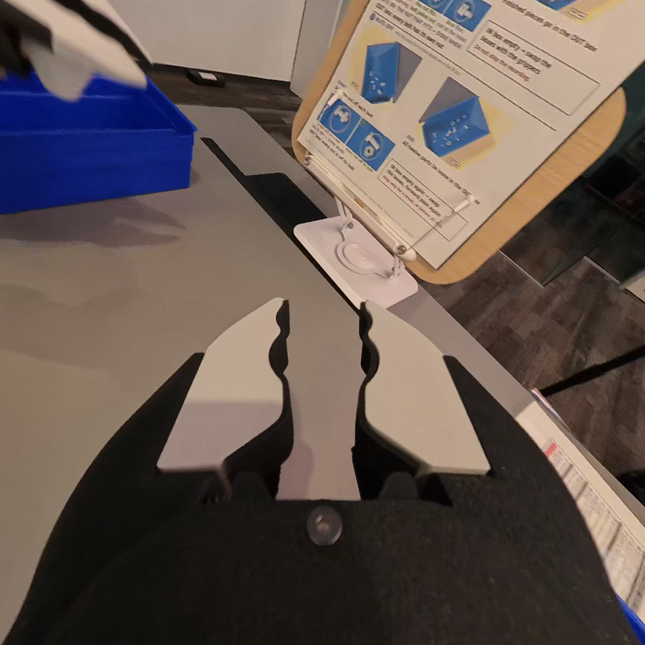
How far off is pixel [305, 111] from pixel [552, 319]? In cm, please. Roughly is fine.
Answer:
That's roughly 239 cm.
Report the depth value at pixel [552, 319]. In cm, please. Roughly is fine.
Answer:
The camera is 207 cm from pixel [552, 319].
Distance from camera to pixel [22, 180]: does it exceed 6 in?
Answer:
Yes.
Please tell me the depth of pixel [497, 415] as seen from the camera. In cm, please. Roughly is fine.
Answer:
It's roughly 7 cm from the lens.
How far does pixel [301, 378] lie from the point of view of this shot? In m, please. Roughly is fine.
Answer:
Estimated at 0.37 m.
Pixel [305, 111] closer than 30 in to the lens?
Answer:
Yes.
